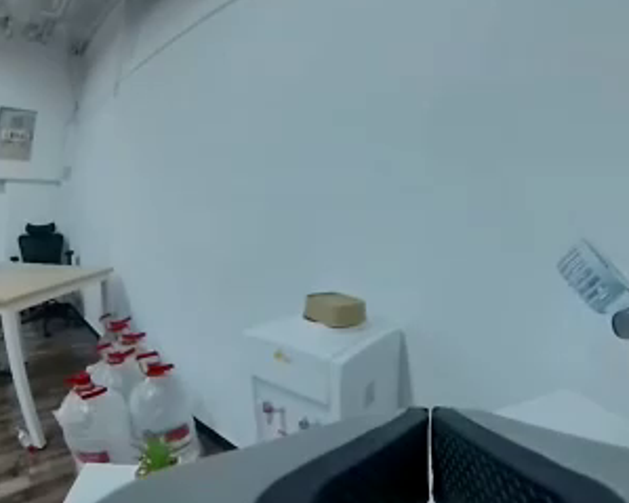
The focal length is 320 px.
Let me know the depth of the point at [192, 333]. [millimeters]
1668 mm
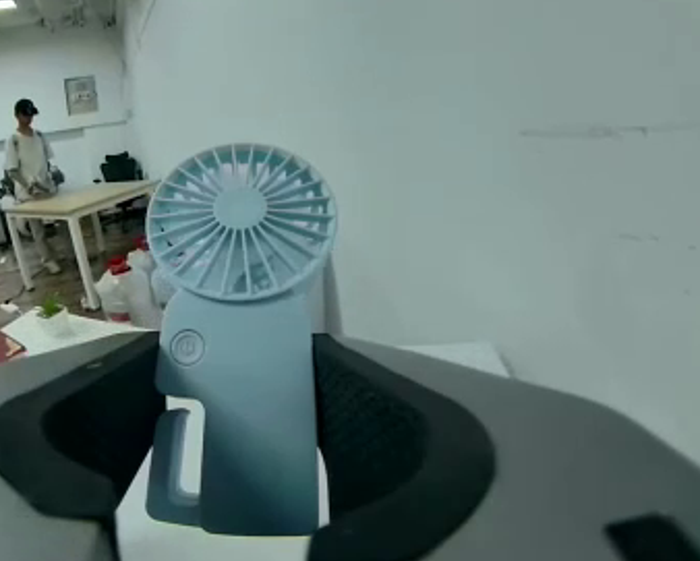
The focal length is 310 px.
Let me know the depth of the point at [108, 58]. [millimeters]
2985 mm
